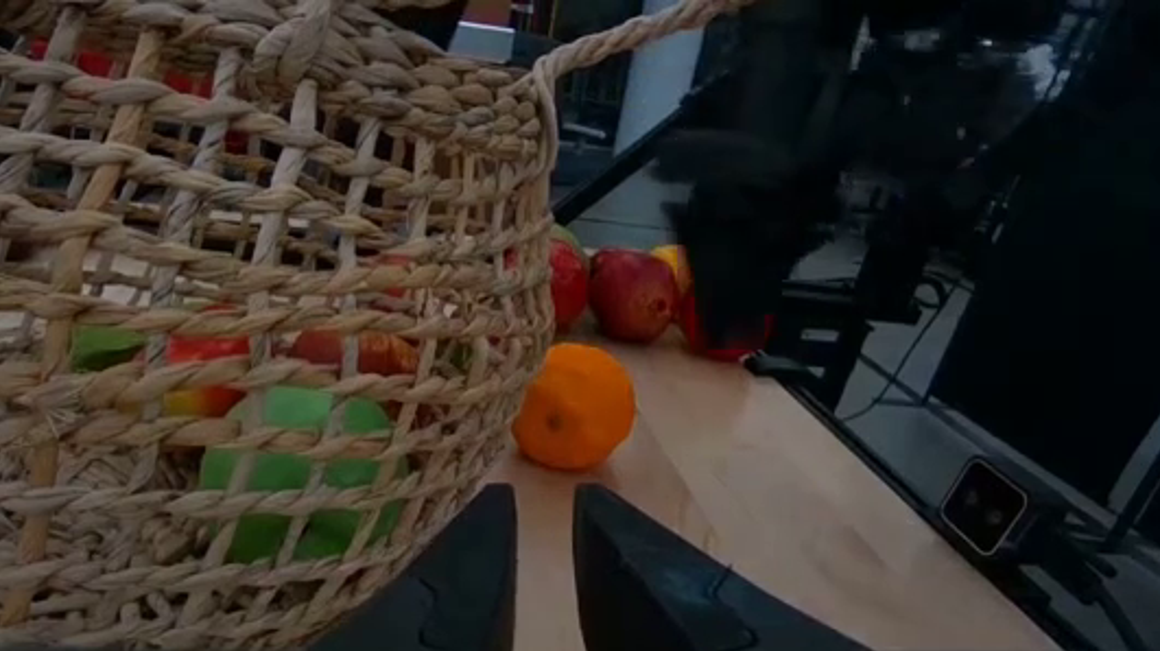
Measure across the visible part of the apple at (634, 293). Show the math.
Actual size ≈ 8.3 cm
Opposite edges: (634, 252), (634, 341)
Apparent size = 341 - 252 = 89 px
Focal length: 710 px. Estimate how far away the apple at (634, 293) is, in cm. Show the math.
Distance = focal length × actual size / apparent size = 710 × 8.3 / 89 = 66.2 cm
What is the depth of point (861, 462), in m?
0.49
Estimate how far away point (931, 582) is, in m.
0.37
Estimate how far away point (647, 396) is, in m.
0.54
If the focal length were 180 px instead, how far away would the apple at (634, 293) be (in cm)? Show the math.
Distance = focal length × actual size / apparent size = 180 × 8.3 / 89 = 16.8 cm
